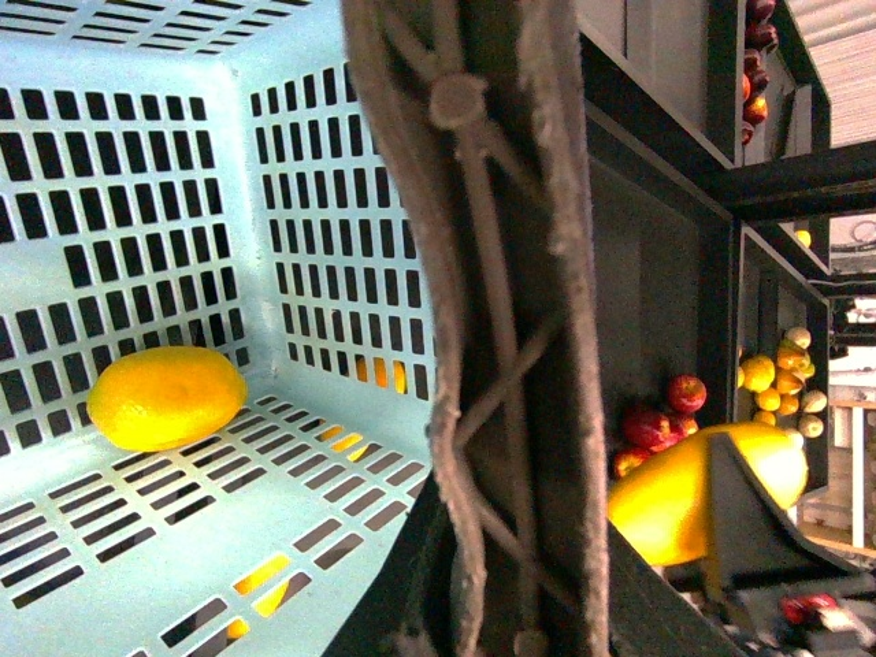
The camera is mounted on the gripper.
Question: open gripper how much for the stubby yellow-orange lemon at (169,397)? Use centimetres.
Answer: Around 5.3 centimetres, I'd say.

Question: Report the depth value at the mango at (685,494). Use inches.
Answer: 8.7 inches from the camera.

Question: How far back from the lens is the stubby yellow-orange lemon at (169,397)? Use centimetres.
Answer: Estimated at 27.4 centimetres.

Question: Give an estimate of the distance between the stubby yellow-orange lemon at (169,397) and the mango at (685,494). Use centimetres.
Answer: My estimate is 24.4 centimetres.

